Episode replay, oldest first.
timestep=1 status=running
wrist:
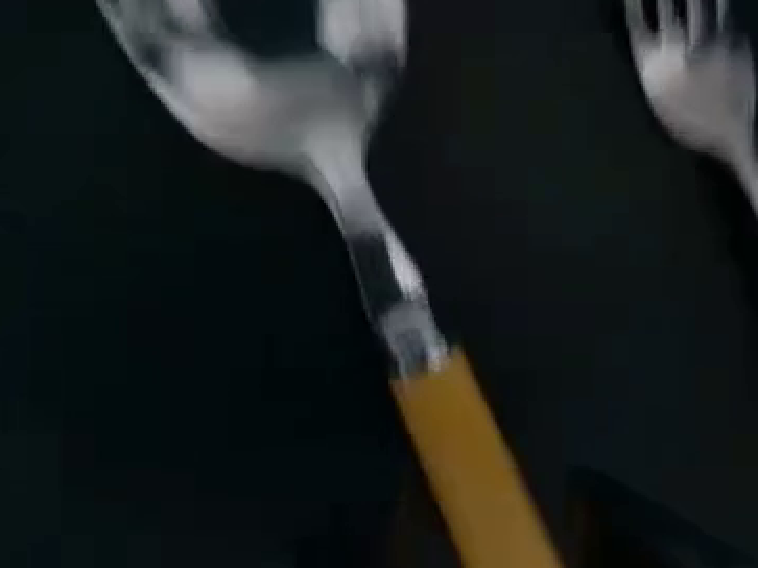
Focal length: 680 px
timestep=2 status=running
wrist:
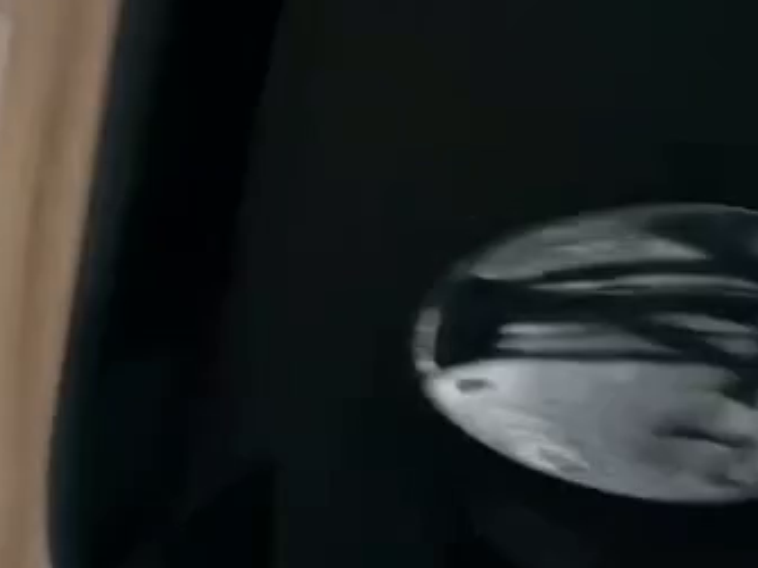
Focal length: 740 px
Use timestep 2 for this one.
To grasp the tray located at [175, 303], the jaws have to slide left.
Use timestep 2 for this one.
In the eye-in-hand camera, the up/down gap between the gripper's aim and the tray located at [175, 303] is 0.02 m up.
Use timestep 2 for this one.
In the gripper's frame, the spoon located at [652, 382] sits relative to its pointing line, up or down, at 0.02 m up.
